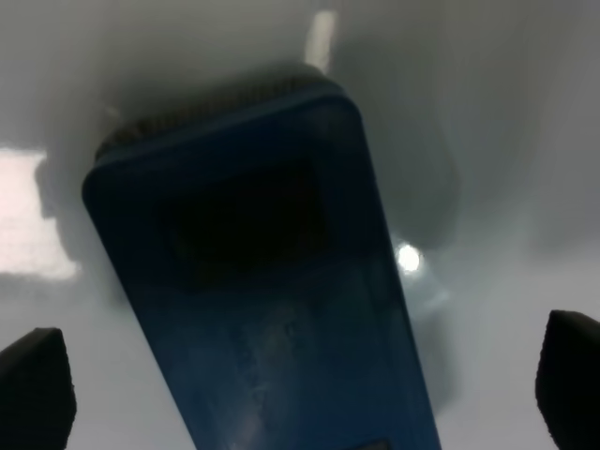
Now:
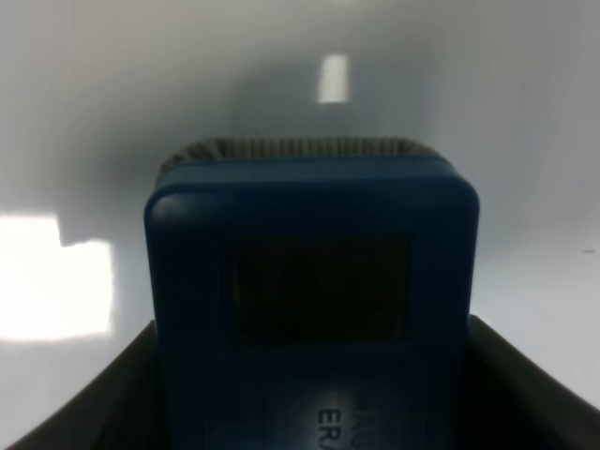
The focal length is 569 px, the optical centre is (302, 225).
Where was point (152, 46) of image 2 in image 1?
out of view
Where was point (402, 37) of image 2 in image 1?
out of view
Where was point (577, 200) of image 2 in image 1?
out of view
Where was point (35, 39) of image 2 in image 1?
out of view
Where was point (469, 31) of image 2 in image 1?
out of view
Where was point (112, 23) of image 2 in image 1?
out of view
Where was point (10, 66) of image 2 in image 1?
out of view
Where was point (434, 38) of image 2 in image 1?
out of view
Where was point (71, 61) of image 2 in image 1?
out of view
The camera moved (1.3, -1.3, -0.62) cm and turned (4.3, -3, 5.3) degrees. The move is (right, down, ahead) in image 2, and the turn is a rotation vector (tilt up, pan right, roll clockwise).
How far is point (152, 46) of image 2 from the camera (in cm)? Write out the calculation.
Same point in image 1: out of view, so can't triangulate
Depth ~ 14.3 cm
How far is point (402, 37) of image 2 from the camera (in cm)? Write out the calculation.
Same point in image 1: out of view, so can't triangulate
Depth ~ 14.8 cm
